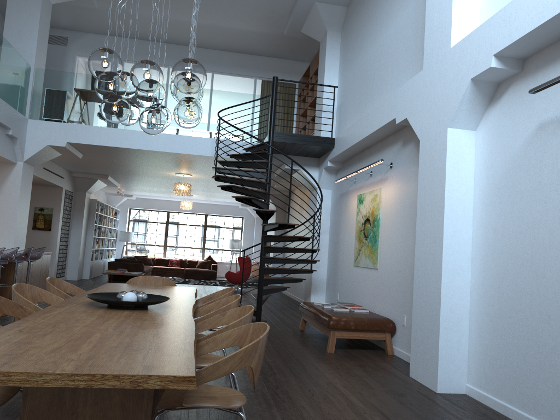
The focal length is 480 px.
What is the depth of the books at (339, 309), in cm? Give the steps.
Edges: (331, 308), (349, 309)
Physical size ≈ 25.9 cm
Apparent size = √((349 − 331)² + (309 − 308)²) = 18 px
Depth = focal length × physical size ÷ apparent size = 480 × 25.9 ÷ 18 = 690.7 cm
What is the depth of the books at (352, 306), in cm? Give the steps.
Edges: (341, 306), (362, 306)
Physical size ≈ 31.5 cm
Apparent size = 362 − 341 = 21 px
Depth = focal length × physical size ÷ apparent size = 480 × 31.5 ÷ 21 = 720.0 cm
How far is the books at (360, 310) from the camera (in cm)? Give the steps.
Edges: (350, 309), (369, 310)
Physical size ≈ 27.6 cm
Apparent size = √((369 − 350)² + (310 − 309)²) = 19 px
Depth = focal length × physical size ÷ apparent size = 480 × 27.6 ÷ 19 = 697.3 cm
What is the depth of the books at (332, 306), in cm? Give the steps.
Edges: (321, 305), (341, 307)
Physical size ≈ 29.0 cm
Apparent size = √((341 − 321)² + (307 − 305)²) = 20 px
Depth = focal length × physical size ÷ apparent size = 480 × 29.0 ÷ 20 = 696.0 cm
